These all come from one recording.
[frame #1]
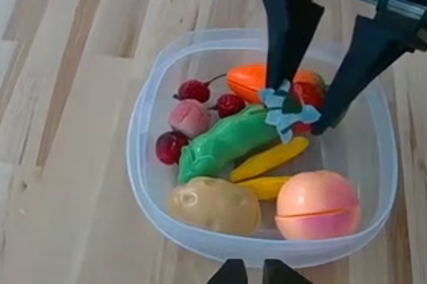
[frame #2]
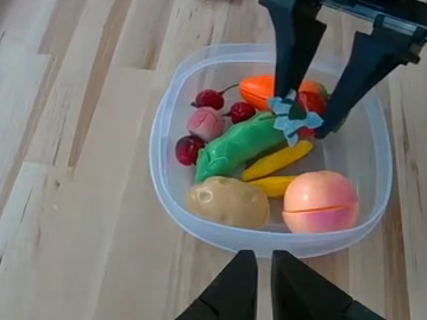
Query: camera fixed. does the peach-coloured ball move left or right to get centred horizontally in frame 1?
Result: left
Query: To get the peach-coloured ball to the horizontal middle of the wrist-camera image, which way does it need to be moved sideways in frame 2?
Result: left
